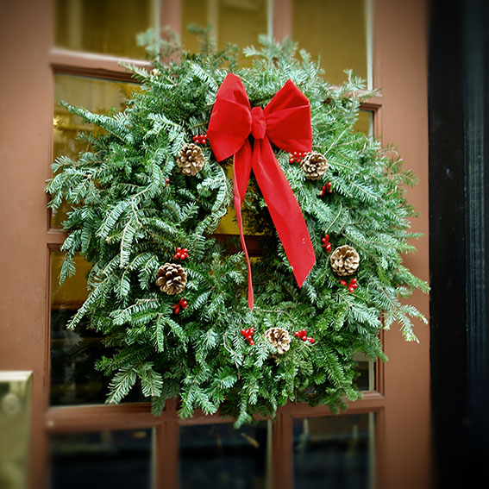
I'd like the distance from the camera to the window pane near [74, 344].
1095 mm
I want to know how far the red velvet bow is from the camera.
1018 mm
The christmas wreath near [285, 210] is how far from the camera?
994 mm
Depth of the pine cone near [344, 260] from the viewer?
1015 mm
